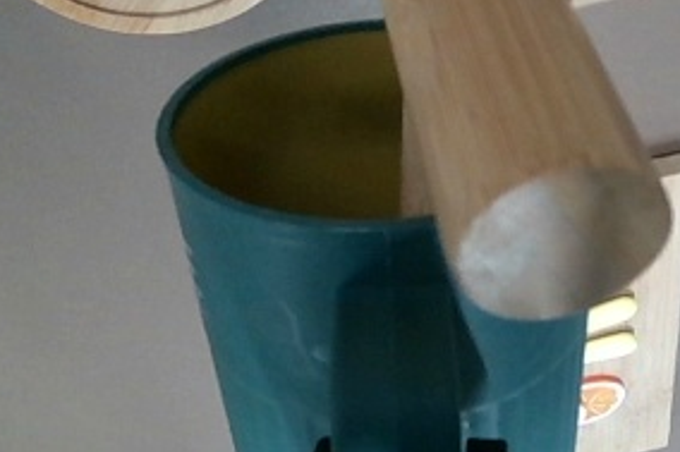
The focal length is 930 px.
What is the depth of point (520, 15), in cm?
10.9
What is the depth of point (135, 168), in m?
0.452
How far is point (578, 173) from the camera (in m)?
0.091
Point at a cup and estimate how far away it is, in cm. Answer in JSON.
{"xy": [345, 333], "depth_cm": 13.2}
